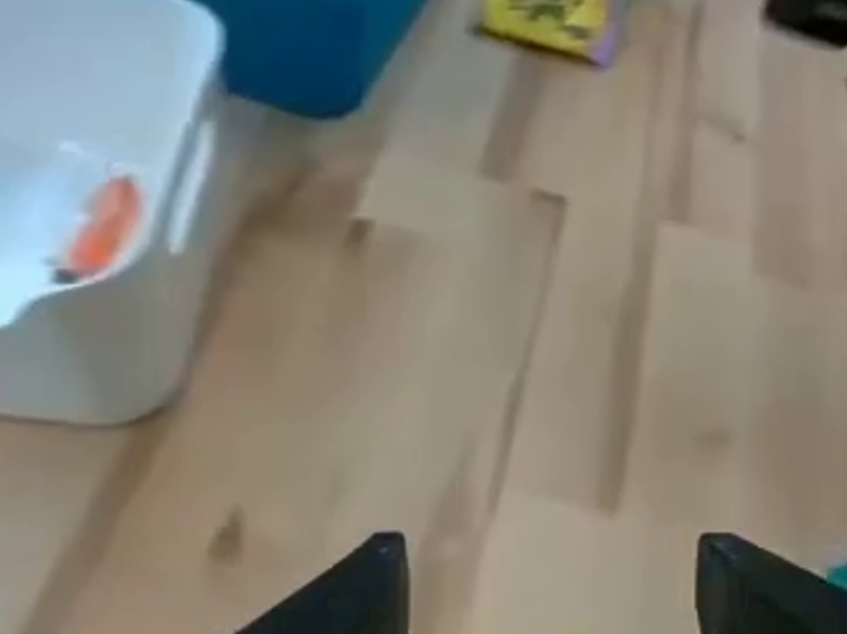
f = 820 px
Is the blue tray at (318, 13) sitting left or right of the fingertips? left
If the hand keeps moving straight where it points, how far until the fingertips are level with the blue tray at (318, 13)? 277 mm
